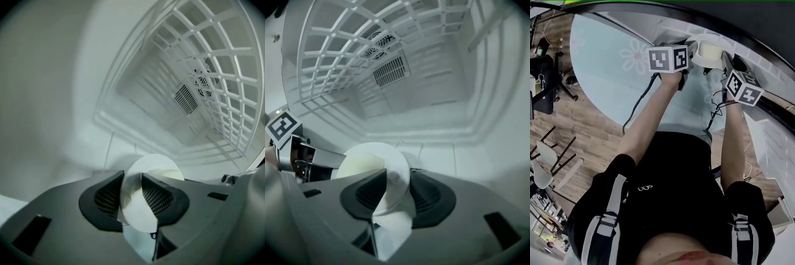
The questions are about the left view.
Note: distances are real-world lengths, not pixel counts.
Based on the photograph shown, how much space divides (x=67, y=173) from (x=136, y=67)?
0.215 meters

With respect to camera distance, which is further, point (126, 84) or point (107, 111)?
point (107, 111)

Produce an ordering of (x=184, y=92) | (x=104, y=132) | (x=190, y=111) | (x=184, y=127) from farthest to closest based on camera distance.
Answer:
(x=184, y=127), (x=190, y=111), (x=184, y=92), (x=104, y=132)

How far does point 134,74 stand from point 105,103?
9.4 centimetres

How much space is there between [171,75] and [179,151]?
28.3 centimetres

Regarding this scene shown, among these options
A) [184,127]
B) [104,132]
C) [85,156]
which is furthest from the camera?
[184,127]

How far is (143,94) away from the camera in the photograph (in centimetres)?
17.8

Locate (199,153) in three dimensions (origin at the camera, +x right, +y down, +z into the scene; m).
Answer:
(0.249, 0.077, 0.234)

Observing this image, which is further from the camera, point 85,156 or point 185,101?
point 185,101

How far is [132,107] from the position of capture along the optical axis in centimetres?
19.6

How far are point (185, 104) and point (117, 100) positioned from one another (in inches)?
7.53

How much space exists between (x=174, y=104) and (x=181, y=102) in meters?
0.022

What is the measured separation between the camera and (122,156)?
14.4 centimetres

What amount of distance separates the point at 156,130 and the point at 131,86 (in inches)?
5.78

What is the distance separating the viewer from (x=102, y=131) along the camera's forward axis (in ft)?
0.496

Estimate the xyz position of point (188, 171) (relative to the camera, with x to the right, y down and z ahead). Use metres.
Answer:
(0.209, 0.147, 0.235)

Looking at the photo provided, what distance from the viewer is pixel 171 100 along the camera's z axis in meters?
0.186

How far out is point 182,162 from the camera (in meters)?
0.272

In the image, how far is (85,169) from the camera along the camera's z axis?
0.279ft

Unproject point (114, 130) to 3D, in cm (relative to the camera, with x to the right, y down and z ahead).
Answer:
(-4.2, -0.6, 18.3)

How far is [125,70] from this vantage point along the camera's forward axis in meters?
0.134

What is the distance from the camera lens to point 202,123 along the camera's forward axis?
228 mm
